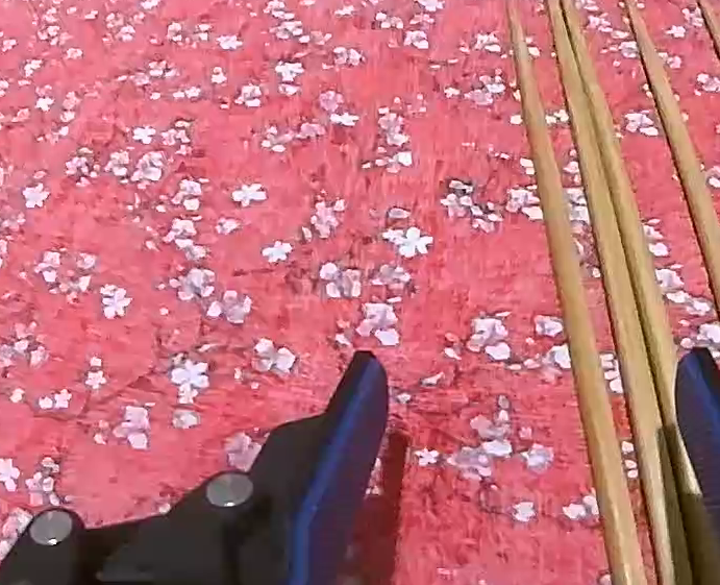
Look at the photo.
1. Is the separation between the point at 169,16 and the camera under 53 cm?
yes
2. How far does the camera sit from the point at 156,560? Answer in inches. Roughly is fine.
It's roughly 3 in from the lens.
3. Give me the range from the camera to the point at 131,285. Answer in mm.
Close to 189 mm.
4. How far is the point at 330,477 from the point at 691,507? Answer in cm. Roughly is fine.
The distance is about 9 cm.
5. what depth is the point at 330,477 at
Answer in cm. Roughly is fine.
It's 9 cm away.
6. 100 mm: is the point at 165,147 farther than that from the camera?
yes
